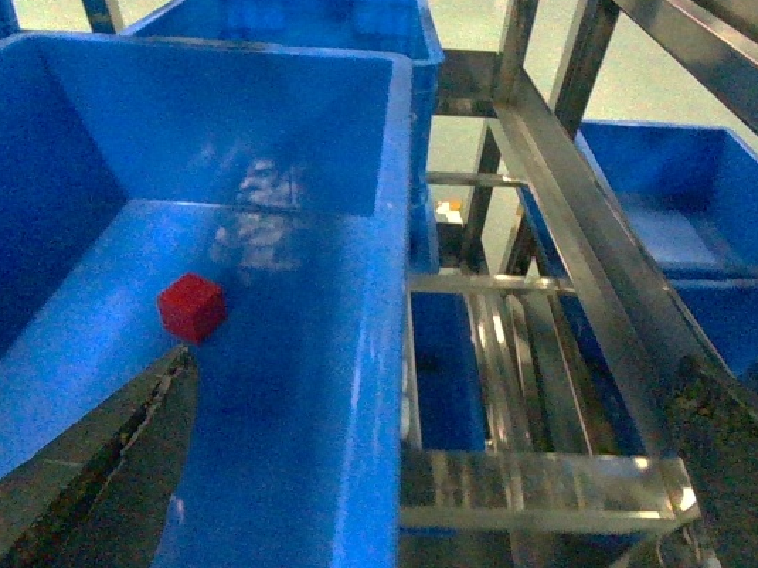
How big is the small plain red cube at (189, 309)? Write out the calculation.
Real span ≈ 5.3 cm
Edge pixels: (168, 331), (215, 284)
Span in pixels = √((215 - 168)² + (331 - 284)²) = 66 px
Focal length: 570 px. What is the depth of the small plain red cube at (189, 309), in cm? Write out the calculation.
Depth = focal length × real span / span in pixels = 570 × 5.3 / 66 = 45.8 cm
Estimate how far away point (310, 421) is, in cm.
39.1
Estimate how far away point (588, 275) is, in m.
0.576
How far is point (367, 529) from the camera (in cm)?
16.7
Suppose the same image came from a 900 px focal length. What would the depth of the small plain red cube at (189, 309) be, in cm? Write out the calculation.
Depth = focal length × real span / span in pixels = 900 × 5.3 / 66 = 72.3 cm
